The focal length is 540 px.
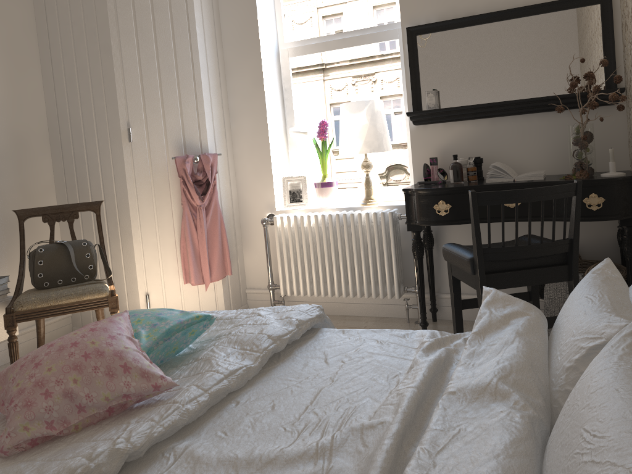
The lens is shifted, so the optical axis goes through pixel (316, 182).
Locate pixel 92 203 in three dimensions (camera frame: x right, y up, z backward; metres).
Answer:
(-1.31, -0.13, -3.18)

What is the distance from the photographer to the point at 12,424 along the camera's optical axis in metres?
1.11

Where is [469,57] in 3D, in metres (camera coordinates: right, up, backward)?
(0.86, 0.70, -3.06)

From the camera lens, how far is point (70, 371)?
3.97ft

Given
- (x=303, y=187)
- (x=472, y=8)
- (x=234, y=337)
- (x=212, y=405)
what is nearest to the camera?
(x=212, y=405)

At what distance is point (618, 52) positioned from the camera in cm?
277

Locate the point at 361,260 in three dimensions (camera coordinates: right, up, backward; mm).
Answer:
(275, -466, -3256)

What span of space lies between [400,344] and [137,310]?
31.0 inches

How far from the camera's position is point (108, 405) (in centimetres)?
120

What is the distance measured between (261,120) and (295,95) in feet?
1.09

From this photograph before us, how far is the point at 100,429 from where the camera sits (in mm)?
1161

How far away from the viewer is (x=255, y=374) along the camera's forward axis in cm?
144

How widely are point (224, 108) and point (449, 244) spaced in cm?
189

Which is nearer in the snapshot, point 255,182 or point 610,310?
point 610,310

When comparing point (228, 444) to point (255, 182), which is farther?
point (255, 182)

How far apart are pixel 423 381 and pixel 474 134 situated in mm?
2108

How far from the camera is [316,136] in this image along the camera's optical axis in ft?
12.3

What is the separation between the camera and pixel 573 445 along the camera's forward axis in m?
0.73

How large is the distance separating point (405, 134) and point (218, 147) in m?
1.22

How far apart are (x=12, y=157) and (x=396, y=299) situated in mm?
2490

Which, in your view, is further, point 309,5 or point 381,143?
point 309,5

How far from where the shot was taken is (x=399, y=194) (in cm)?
354

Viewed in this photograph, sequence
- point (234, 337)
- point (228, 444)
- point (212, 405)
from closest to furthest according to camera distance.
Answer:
1. point (228, 444)
2. point (212, 405)
3. point (234, 337)
